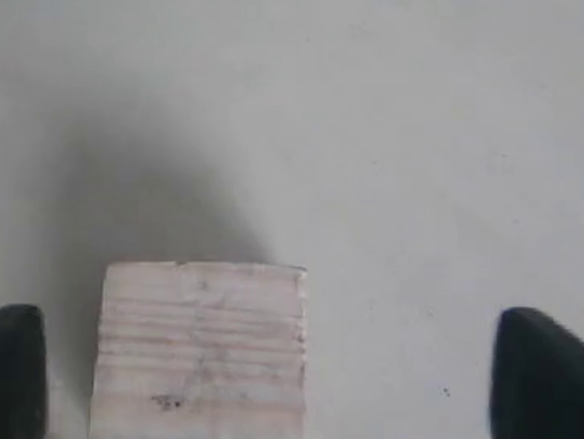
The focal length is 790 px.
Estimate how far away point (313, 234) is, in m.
0.249
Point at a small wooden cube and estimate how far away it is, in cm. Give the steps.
Location: (199, 376)
Opposite edges: (95, 372), (304, 372)
Apparent span = 304 − 95 = 209 px
Physical span ≈ 4.9 cm
Distance from the camera = focal length × physical span / apparent span = 790 × 4.9 / 209 = 18.5 cm
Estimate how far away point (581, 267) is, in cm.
24.8
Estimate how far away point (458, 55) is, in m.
0.270
